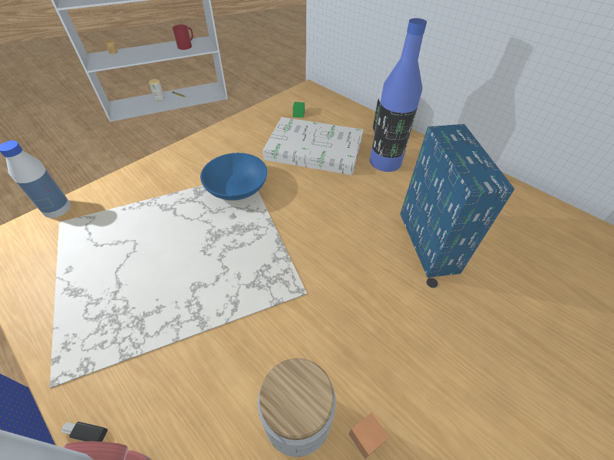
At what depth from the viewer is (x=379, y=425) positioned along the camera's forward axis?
42.8cm

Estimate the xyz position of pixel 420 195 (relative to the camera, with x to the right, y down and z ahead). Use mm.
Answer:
(199, -61, 600)

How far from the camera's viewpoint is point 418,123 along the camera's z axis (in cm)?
88.6

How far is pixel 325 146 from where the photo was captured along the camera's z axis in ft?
2.66

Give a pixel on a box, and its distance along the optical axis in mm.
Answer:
(452, 198), 497 mm

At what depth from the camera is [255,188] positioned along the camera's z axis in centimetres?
69.1

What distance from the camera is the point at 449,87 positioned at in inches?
30.61

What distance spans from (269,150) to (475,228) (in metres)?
0.48

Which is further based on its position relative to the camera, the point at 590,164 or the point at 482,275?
the point at 590,164

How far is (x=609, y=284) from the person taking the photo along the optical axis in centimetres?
60.2

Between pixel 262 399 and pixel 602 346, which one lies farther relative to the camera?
pixel 602 346

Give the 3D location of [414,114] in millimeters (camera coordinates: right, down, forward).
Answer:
(217, -234, 696)

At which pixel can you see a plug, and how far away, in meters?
[84,432], 0.437 meters

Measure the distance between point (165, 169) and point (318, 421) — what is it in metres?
0.65

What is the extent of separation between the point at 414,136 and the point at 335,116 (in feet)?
0.72

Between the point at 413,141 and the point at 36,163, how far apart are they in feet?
2.65

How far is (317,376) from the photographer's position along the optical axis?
0.39 meters

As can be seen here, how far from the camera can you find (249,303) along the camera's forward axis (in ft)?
1.87

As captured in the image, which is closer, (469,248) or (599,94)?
(469,248)

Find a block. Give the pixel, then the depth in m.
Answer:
[368,435], 0.421 m

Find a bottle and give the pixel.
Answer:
(399, 103)
